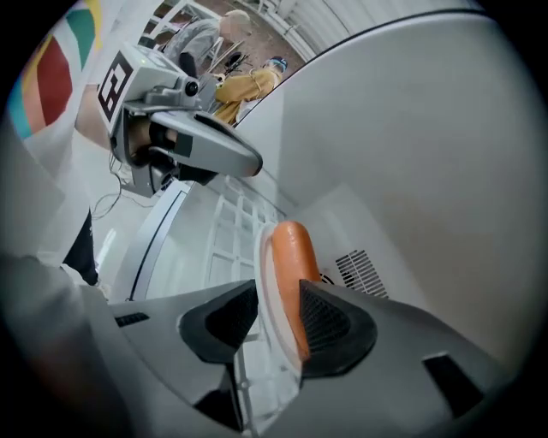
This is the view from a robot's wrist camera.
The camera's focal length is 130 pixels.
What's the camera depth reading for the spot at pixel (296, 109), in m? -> Approx. 0.142 m
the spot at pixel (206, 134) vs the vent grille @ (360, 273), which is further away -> The vent grille @ (360, 273)
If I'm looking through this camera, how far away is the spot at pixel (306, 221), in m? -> Approx. 0.261 m
